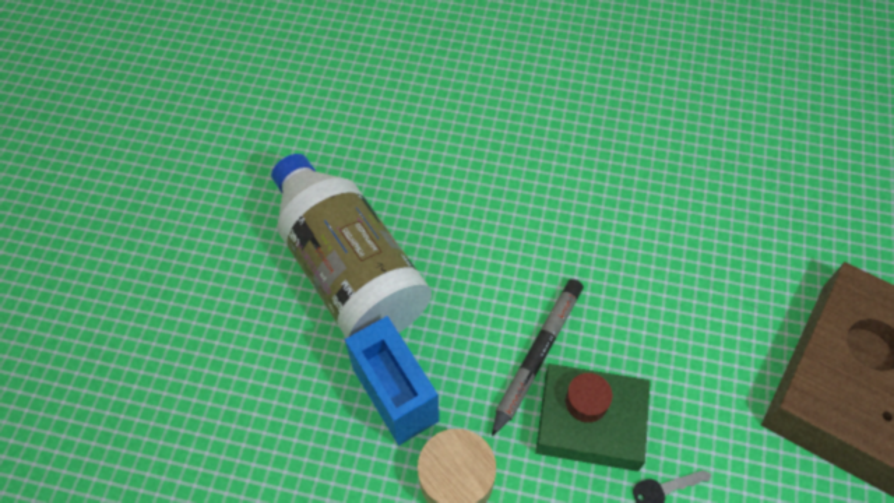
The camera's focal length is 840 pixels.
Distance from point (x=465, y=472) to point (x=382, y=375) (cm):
8.1 centimetres
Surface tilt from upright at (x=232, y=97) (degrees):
90 deg
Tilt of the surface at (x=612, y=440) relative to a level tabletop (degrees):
0 deg
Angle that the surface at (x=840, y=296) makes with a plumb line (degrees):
89 deg
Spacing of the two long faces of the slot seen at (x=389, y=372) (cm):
1.6 centimetres
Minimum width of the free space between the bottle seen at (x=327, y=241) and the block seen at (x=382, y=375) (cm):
0.6 centimetres
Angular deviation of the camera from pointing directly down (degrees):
29 deg
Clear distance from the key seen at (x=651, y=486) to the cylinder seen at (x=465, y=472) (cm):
8.8 centimetres
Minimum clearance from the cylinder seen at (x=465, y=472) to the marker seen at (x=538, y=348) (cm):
1.1 centimetres
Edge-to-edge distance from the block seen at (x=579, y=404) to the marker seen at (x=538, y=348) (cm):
0.5 centimetres
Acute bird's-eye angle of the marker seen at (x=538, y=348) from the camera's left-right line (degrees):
60 deg
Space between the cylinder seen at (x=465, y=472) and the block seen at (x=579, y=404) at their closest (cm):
3.0 centimetres
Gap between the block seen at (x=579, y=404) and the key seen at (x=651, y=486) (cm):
0.6 centimetres
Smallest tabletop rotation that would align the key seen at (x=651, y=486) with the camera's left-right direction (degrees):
17 deg
